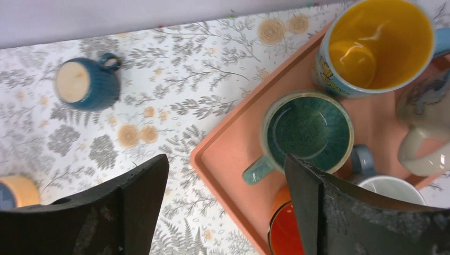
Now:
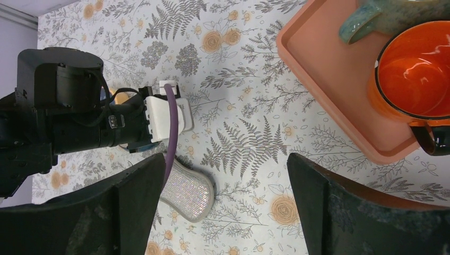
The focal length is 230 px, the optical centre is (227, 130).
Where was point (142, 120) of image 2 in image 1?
out of view
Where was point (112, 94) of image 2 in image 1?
[10, 189]
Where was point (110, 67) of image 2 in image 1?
[7, 147]
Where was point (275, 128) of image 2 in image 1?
[195, 231]
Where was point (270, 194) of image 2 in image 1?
out of view
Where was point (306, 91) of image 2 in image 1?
[222, 198]
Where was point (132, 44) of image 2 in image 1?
[36, 124]
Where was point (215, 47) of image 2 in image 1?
[132, 142]
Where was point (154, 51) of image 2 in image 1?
[63, 136]
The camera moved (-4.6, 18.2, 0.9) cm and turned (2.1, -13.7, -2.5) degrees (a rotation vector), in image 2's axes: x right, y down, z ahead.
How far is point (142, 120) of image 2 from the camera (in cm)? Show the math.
In image 1: out of view, so can't triangulate
Depth ≈ 32.0 cm
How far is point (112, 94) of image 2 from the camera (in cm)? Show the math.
In image 1: (10, 189)
Lens distortion: small
With the camera's turn undone = (10, 189) rotated by (-2.1, 13.7, 2.5) degrees = (93, 181)
Disparity in y = 181 − 94 = 87 px
Pixels from centre = 181 − 130 = 51 px
Depth = (focal length × move down − pixels from centre × move ahead) ÷ disparity = (230 × 18.2 − 51 × 0.9) ÷ 87 = (4186 − 45.9) ÷ 87 = 4140.1 ÷ 87 = 47.6 cm
